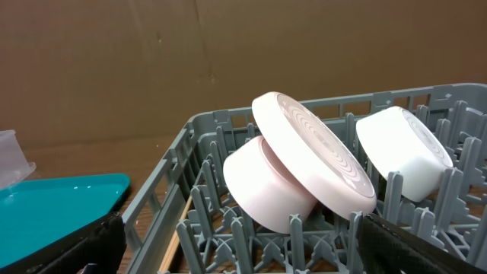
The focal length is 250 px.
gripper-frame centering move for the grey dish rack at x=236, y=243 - 5 mm left, then 113 mm down
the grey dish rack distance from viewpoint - 228 mm
